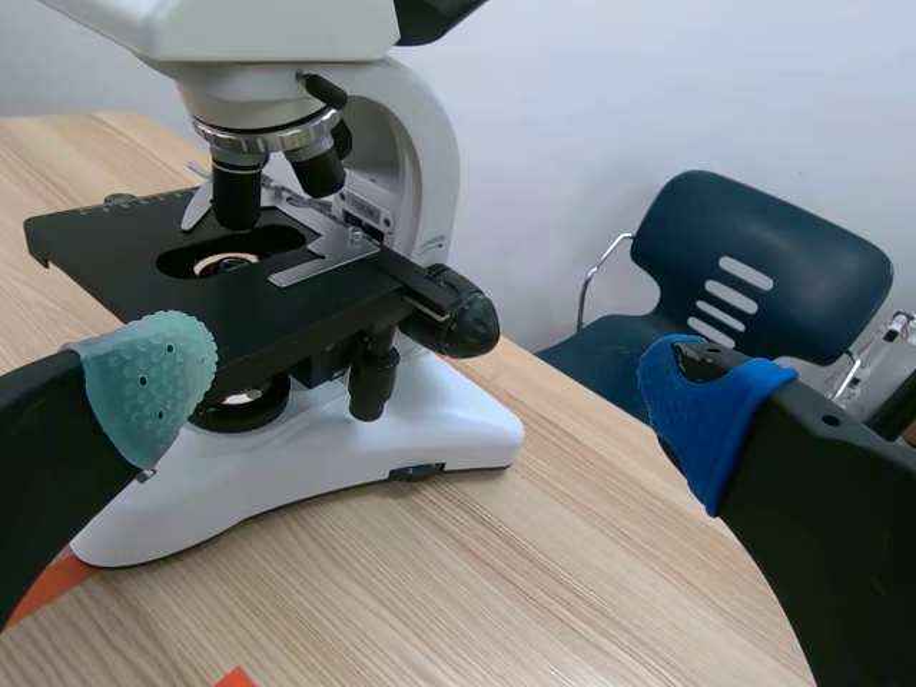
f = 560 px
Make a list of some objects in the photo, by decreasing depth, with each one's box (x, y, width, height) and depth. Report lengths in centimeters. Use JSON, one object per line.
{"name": "dark blue chair", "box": [538, 172, 355, 250], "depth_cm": 109.0}
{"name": "orange tape", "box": [4, 554, 92, 76], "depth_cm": 30.7}
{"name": "white microscope", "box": [26, 0, 498, 567], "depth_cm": 29.5}

